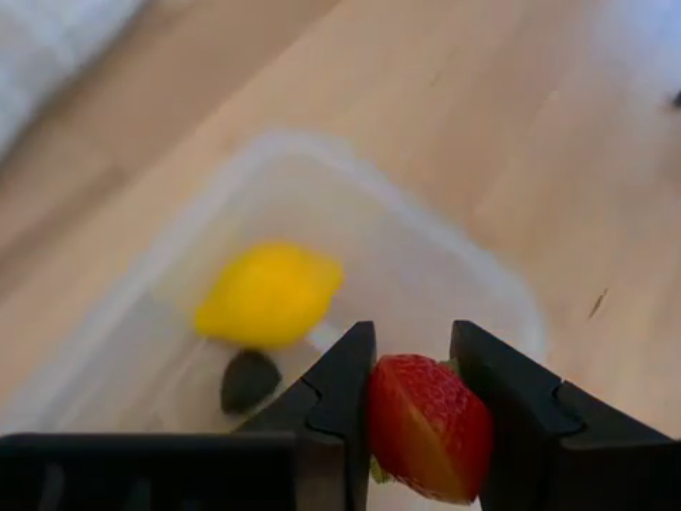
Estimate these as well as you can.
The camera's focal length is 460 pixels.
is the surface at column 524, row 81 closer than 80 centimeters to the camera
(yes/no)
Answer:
Yes
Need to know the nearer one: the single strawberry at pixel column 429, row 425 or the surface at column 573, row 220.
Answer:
The single strawberry at pixel column 429, row 425 is closer to the camera.
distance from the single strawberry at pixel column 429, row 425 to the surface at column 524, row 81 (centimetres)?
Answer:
Best guess: 30.5 centimeters.
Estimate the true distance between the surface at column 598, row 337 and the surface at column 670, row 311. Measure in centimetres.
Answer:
They're about 7.2 centimeters apart.
